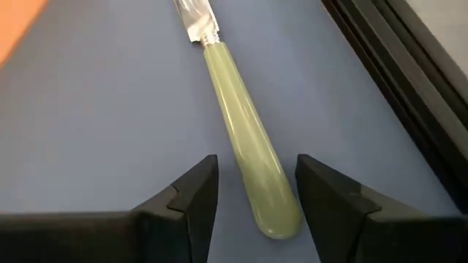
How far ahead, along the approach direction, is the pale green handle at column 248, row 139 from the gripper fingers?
0.6 cm
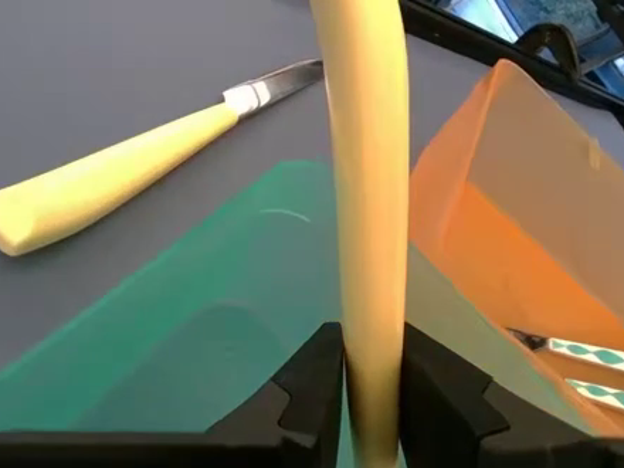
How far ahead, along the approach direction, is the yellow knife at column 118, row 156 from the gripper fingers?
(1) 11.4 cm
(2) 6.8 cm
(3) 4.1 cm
(2) 6.8 cm
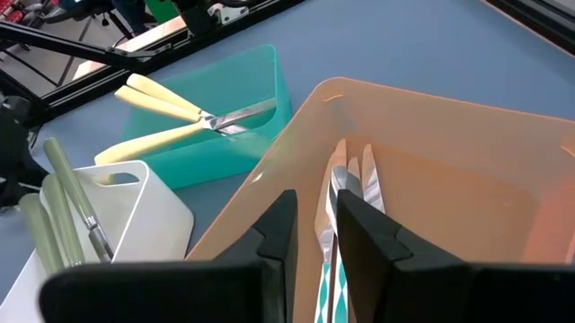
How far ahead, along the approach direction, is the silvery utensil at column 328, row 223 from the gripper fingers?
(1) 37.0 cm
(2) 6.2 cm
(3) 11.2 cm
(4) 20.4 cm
(3) 11.2 cm
